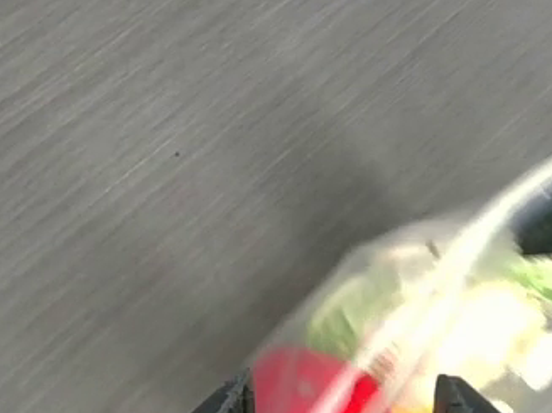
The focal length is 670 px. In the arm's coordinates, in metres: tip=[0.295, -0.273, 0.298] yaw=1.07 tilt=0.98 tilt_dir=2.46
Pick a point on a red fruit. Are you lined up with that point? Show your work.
Red fruit: at (287, 393)
Spot straight below the gripper: (239, 357)
Offset right in the image ≈ 0.006 m
Offset up in the image ≈ -0.013 m
Image right, in the arm's axes = (cos(yaw), sin(yaw)) = (cos(1.07), sin(1.07)) = (0.480, 0.877)
Image up, in the arm's axes = (-sin(yaw), cos(yaw)) = (-0.877, 0.480)
Move = offset right × image right + offset up × image up = 0.006 × (0.480, 0.877) + (-0.013) × (-0.877, 0.480) = (0.014, -0.001) m
Target = tip + move = (0.295, -0.273) + (0.014, -0.001) = (0.309, -0.274) m
Distance to move = √(0.014² + (-0.001)²) = 0.014 m
Lined up (within 0.02 m)? 0.014 < 0.02, so yes
